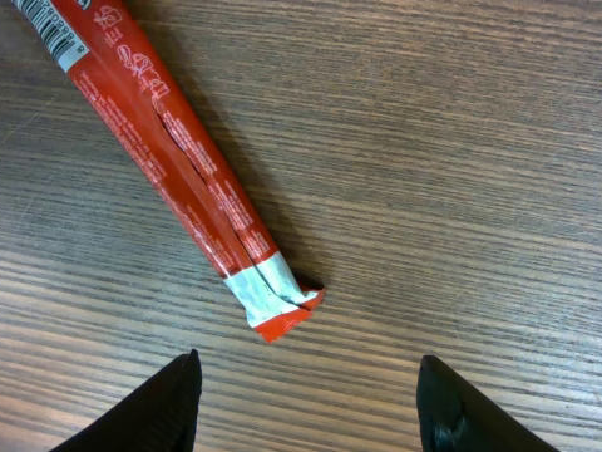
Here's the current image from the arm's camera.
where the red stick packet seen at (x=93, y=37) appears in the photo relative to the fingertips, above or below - above
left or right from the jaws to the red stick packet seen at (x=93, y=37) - left
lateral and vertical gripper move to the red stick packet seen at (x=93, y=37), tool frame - 6.3 centimeters to the left, then 7.2 centimeters up
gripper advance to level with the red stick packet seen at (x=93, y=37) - 5.8 centimeters
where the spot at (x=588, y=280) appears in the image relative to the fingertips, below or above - above
